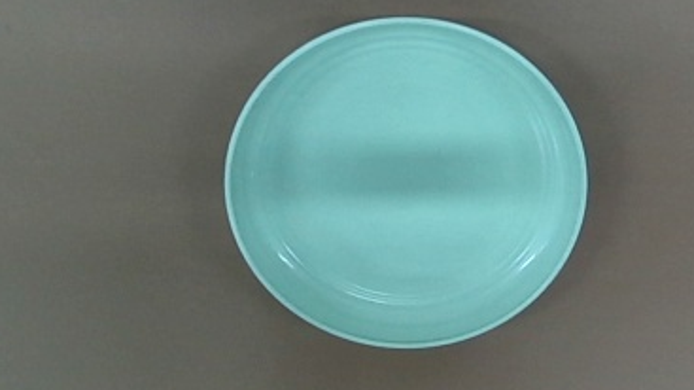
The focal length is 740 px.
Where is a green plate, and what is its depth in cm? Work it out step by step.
Location: (407, 165)
Endpoints: (225, 182), (585, 182)
Apparent size = 585 - 225 = 360 px
Actual size: about 19.6 cm
Depth = focal length * actual size / apparent size = 740 * 19.6 / 360 = 40.3 cm
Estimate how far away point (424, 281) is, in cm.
44.2
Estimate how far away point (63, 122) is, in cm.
40.4
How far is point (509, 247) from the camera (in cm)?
43.6
